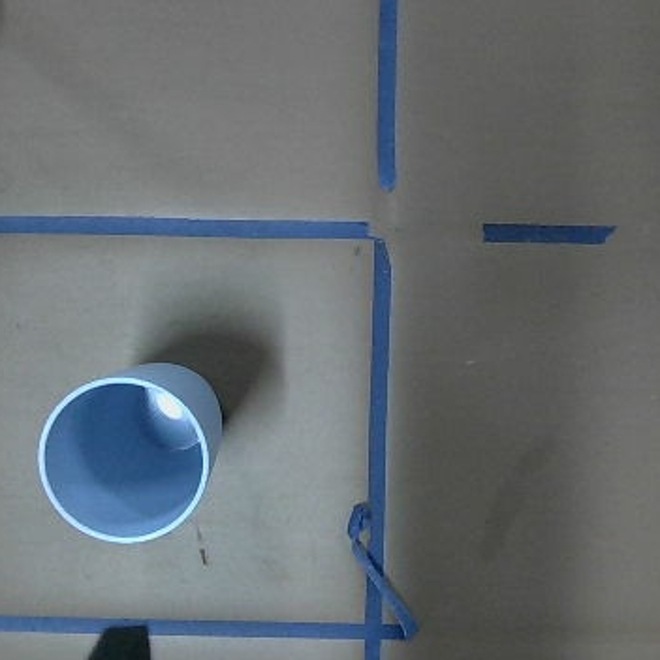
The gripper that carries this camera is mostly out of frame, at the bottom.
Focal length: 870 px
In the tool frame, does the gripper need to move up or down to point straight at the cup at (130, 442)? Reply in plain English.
For pointing at the cup at (130, 442), the required vertical shift in the end effector's frame is down.
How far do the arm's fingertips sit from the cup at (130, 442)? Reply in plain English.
The straight-line distance between the gripper tips and the cup at (130, 442) is 367 millimeters.
